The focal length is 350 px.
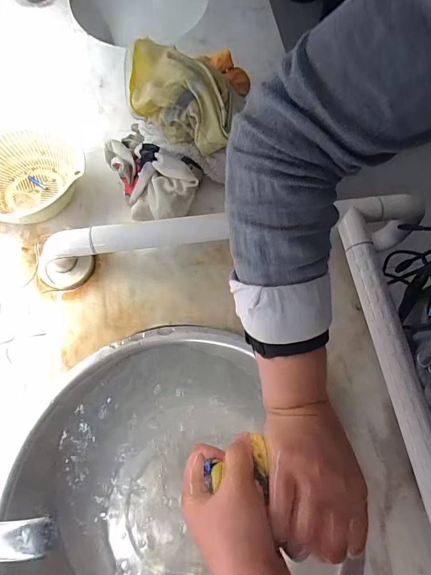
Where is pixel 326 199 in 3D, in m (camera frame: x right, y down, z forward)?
(0.078, -0.061, 0.244)

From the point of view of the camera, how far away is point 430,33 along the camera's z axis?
0.538 feet

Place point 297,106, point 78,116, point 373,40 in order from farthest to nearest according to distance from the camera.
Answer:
point 78,116
point 297,106
point 373,40

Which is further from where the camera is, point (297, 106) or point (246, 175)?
point (246, 175)

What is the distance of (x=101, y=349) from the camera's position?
450 mm

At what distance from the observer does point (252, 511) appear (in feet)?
0.768

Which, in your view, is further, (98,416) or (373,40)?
(98,416)

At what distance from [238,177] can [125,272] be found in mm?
296

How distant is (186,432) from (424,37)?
0.426 meters

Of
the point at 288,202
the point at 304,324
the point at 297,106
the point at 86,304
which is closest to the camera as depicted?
the point at 297,106

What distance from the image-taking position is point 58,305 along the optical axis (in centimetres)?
48.0

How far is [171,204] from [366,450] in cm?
39.8

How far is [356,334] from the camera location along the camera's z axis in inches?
18.74

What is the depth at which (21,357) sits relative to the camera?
0.459 m

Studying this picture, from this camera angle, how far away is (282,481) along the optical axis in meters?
0.243

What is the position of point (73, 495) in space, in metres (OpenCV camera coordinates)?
(-0.166, 0.243, 0.407)

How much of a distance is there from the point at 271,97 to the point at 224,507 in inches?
10.71

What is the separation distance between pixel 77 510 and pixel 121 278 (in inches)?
11.33

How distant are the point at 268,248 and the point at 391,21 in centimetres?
14.1

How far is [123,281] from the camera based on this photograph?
495 mm

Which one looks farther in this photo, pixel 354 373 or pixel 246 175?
pixel 354 373

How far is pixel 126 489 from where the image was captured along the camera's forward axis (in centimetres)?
41.9

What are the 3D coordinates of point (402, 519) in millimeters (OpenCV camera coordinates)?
(210, 260, 390)
